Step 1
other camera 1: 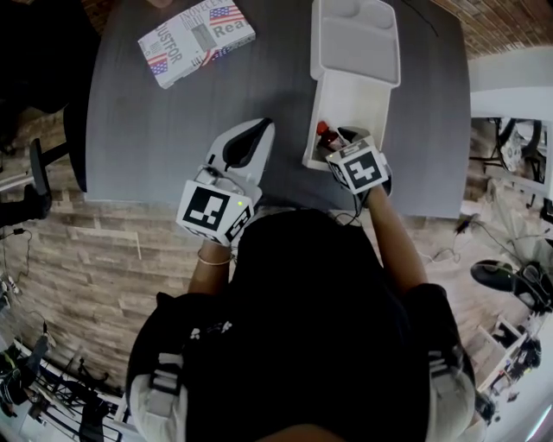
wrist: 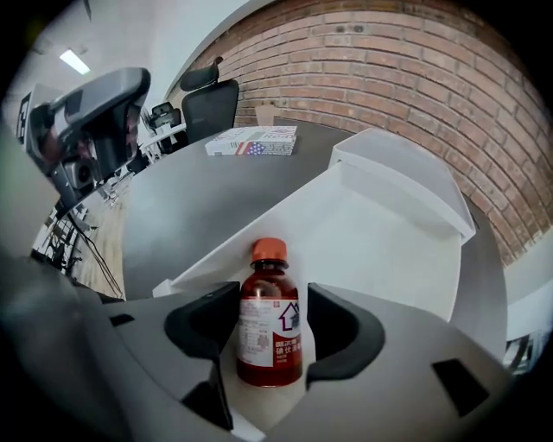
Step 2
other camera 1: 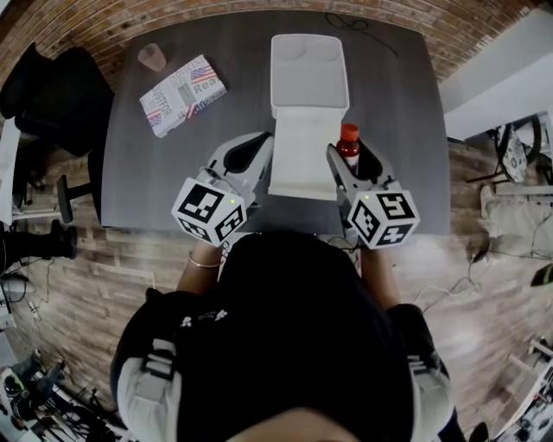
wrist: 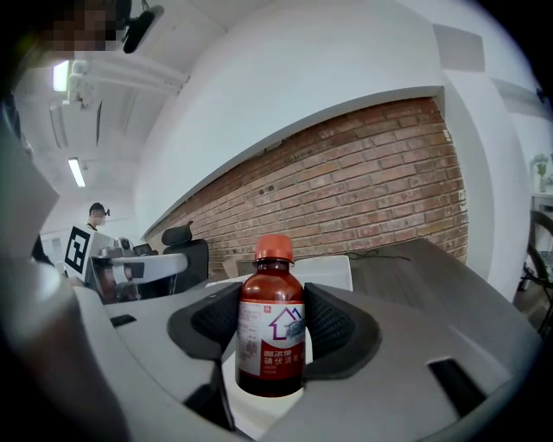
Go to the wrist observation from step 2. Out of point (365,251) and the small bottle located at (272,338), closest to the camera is the small bottle located at (272,338).
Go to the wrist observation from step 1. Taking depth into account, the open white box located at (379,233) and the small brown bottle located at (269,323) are 152 millimeters apart.
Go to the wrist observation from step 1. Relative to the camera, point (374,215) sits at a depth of 146 millimeters.
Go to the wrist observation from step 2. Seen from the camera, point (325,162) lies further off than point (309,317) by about 540 millimeters.
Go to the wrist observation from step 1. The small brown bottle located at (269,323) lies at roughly 67 millimeters from the camera.
